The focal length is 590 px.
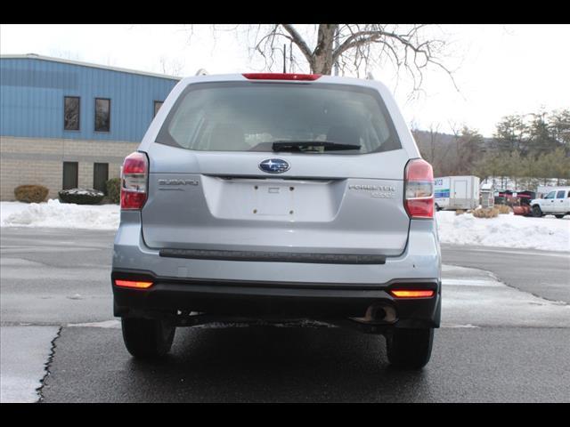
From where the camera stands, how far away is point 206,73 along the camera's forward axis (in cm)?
405

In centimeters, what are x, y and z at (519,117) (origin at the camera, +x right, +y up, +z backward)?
(3152, 1286, -7869)

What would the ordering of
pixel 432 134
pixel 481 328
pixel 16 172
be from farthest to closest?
pixel 432 134 → pixel 16 172 → pixel 481 328

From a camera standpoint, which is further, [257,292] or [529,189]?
[529,189]

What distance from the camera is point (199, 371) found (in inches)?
159

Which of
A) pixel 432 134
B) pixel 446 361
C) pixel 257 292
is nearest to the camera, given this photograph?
pixel 257 292

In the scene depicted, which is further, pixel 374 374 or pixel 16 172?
pixel 16 172

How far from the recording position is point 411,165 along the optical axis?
133 inches

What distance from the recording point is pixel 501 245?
1809 cm

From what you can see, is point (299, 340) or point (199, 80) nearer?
point (199, 80)

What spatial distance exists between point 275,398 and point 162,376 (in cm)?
85

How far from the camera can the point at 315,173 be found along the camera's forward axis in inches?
129

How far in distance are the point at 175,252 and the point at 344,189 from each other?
1006 millimetres

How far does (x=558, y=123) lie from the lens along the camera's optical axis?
64.6m

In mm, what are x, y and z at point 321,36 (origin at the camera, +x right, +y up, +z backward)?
(1708, 8209, -27062)

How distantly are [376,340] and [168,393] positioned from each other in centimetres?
216

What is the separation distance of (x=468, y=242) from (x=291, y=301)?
1633cm

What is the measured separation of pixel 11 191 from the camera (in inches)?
1367

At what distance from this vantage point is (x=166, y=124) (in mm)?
3590

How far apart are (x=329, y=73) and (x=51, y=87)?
17765mm

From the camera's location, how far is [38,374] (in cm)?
402

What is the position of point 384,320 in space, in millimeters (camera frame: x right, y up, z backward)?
(563, -609, -3322)

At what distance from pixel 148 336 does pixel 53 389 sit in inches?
26.2
